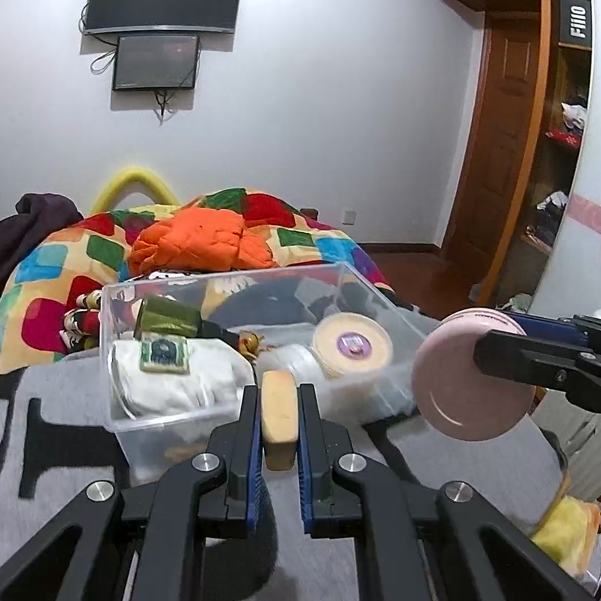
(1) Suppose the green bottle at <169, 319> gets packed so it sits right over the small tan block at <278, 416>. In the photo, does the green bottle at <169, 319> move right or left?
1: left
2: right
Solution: 2
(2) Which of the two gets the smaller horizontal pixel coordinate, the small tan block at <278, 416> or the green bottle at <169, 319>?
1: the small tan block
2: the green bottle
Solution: 2
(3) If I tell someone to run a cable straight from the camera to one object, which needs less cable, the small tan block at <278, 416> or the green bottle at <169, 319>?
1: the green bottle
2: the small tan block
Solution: 2
